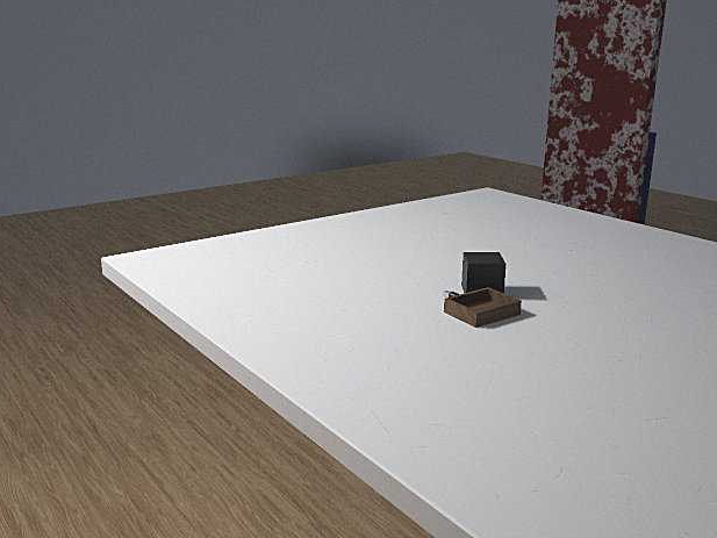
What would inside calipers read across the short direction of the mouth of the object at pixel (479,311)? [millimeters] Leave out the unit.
51
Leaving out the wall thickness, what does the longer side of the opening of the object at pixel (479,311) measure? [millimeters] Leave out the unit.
68
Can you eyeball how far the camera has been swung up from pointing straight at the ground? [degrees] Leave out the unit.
71
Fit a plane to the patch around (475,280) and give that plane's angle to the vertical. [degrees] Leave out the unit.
0
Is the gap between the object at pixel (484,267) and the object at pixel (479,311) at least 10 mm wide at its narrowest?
No.
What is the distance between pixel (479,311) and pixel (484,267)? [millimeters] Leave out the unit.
98
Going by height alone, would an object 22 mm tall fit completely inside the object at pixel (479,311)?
No.
